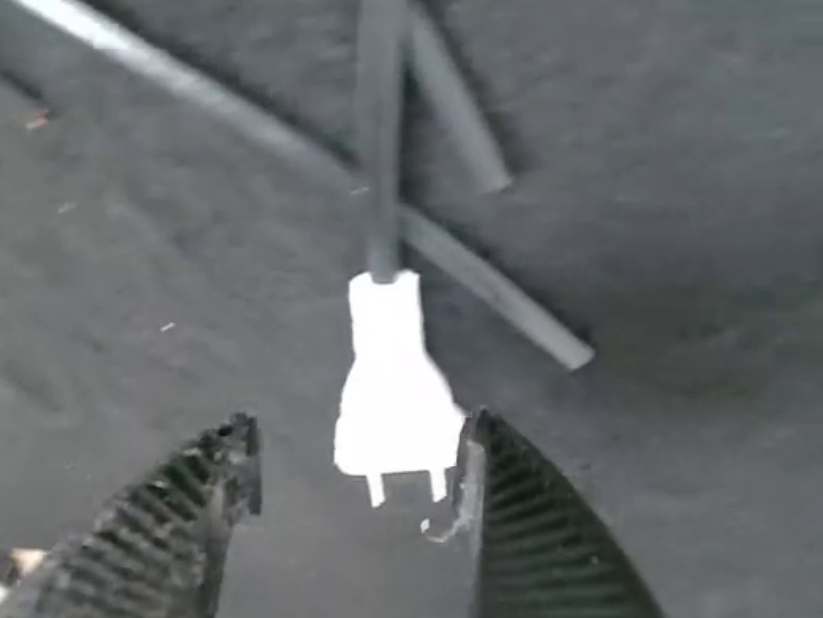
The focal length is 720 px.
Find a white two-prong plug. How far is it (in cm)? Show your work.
Position in the image: (392, 391)
Endpoints: (345, 384), (452, 394)
Size in pixels = √((452 - 345)² + (394 - 384)²) = 107 px
True size ≈ 2.1 cm
Distance = focal length × true size / size in pixels = 720 × 2.1 / 107 = 14.1 cm
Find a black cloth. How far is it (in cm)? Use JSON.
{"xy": [54, 290], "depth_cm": 14.5}
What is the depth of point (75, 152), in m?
0.12
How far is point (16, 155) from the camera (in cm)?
12.6
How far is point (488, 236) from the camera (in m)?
0.11
